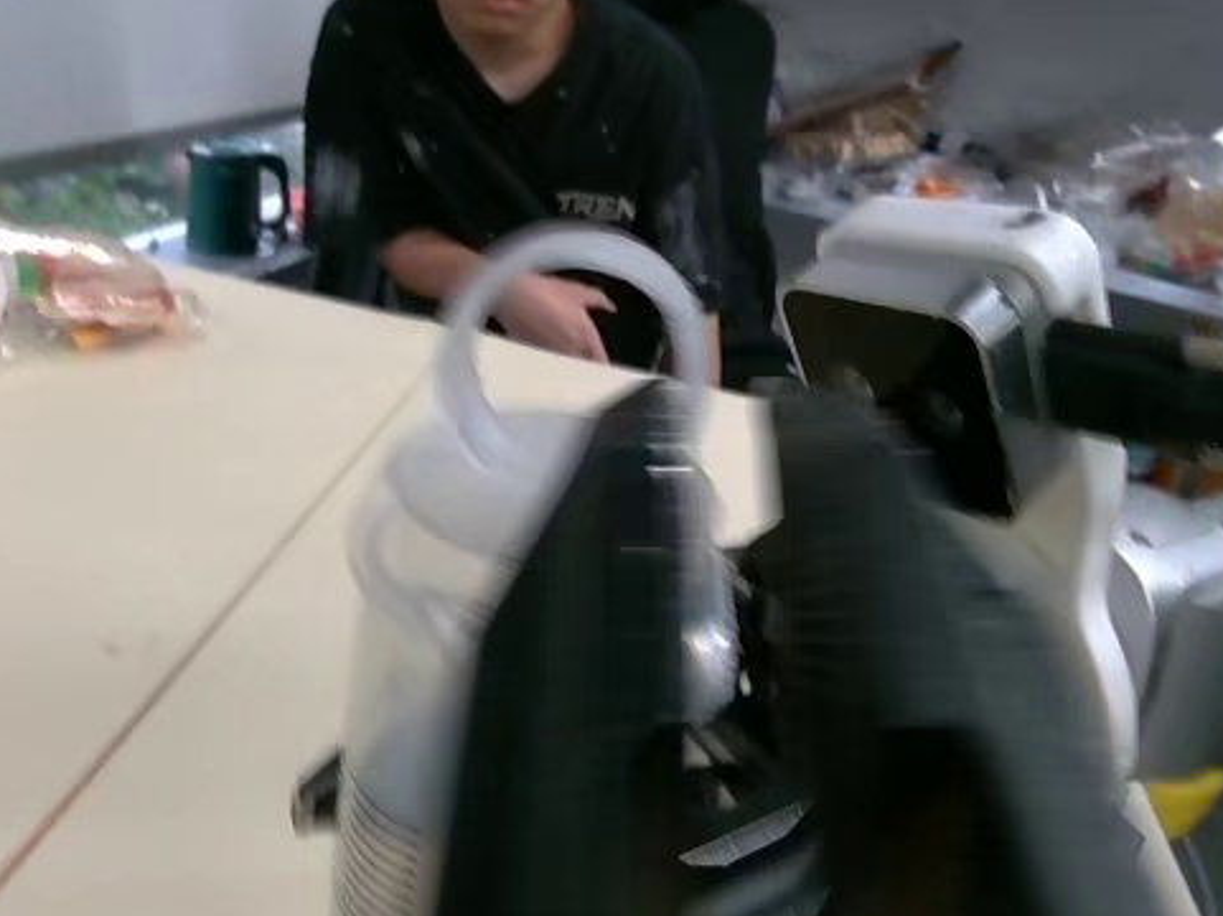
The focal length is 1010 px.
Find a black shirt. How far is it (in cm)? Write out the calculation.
Position in the image: (413, 146)
Endpoints: (310, 93), (711, 160)
Size in pixels = √((711 − 310)² + (160 − 93)²) = 407 px
Real size ≈ 40.3 cm
Depth = focal length × real size ÷ size in pixels = 1010 × 40.3 ÷ 407 = 100.0 cm
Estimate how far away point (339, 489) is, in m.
0.489
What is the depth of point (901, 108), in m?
1.527
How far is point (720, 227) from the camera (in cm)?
104.2
